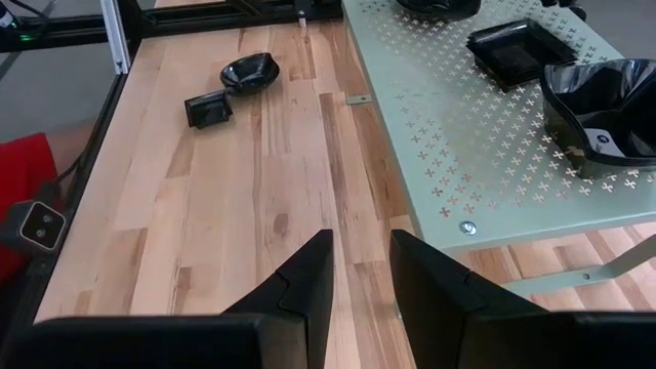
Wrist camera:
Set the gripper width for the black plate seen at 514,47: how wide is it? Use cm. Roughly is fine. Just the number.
6
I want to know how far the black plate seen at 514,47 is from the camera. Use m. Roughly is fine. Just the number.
0.29
